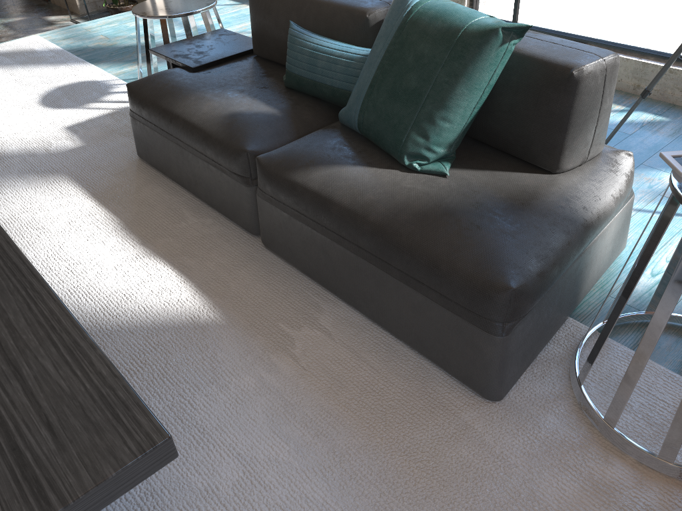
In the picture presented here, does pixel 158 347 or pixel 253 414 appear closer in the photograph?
pixel 253 414

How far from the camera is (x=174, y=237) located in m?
2.22

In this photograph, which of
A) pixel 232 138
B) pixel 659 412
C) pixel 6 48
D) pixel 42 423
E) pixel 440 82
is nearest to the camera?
pixel 42 423

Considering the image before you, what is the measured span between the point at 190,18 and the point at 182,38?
0.94 m

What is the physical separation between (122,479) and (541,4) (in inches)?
126

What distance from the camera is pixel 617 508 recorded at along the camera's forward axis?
1.28 meters

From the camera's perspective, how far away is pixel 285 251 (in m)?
2.01

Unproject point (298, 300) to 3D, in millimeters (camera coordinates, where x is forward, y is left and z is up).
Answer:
(1888, 135, -144)

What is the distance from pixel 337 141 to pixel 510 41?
607 millimetres

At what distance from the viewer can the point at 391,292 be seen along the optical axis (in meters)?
1.64

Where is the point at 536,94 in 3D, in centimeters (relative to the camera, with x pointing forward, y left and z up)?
(165, -55, 45)

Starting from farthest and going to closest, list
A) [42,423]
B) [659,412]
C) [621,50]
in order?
1. [621,50]
2. [659,412]
3. [42,423]

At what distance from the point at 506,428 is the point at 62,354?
1.06 m

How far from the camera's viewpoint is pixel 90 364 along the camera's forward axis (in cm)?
129

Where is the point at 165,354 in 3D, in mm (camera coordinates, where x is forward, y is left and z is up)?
(1719, 511, -290)

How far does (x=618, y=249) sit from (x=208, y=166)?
1.47 m

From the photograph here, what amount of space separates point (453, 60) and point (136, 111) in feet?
4.92

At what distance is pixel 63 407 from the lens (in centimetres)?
120

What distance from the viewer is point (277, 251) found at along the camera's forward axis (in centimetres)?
206

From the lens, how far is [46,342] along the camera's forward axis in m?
1.35

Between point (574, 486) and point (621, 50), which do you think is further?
point (621, 50)

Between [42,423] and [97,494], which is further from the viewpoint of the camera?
[42,423]

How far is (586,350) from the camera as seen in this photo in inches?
65.1
